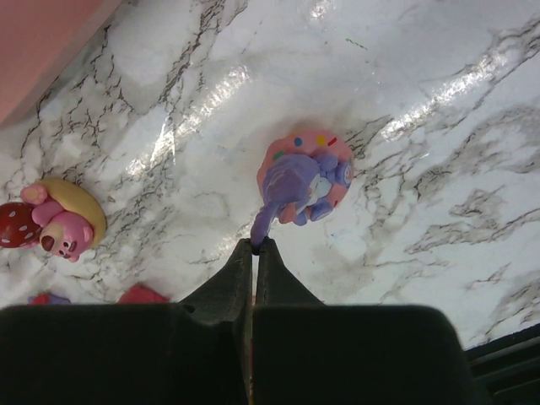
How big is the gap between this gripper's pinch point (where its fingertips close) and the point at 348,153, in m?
0.081

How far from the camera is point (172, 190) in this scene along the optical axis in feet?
0.796

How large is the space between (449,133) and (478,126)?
1.7 cm

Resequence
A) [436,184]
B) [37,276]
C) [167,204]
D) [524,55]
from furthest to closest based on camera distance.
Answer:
1. [37,276]
2. [167,204]
3. [436,184]
4. [524,55]

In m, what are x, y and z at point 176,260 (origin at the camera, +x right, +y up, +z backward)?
(-0.078, -0.046, -0.270)

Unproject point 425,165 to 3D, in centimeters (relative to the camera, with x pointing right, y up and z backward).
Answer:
(10.0, 2.5, -21.5)

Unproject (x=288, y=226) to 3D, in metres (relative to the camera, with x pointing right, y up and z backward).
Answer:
(0.012, -0.016, -0.245)

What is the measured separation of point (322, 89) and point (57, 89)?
0.577 ft

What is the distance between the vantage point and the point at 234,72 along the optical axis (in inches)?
8.02

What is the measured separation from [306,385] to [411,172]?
0.694 feet

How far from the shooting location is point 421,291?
257 mm

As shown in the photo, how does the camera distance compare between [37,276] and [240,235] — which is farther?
[37,276]

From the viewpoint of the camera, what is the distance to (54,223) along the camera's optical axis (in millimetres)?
227

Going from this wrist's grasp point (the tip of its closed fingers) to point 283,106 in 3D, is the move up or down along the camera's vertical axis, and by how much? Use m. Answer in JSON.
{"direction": "up", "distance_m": 0.081}

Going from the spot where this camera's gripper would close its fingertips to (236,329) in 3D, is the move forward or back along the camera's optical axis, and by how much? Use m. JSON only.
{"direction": "back", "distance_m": 0.074}

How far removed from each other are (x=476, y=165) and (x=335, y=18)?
0.418ft

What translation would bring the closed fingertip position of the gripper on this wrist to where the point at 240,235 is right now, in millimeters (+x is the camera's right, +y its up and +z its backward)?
(-18, -4, -104)

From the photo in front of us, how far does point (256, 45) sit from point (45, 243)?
0.194 m

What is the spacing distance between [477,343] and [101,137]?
334 mm

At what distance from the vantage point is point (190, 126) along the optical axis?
0.724 feet

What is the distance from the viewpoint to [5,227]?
210 millimetres

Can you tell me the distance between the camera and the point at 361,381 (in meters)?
0.029

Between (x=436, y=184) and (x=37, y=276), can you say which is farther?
(x=37, y=276)

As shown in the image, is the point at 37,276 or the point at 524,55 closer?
the point at 524,55

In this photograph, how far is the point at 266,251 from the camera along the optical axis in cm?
12.5

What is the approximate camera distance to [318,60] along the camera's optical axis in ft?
0.641

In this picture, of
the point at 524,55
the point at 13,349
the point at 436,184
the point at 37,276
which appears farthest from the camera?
the point at 37,276
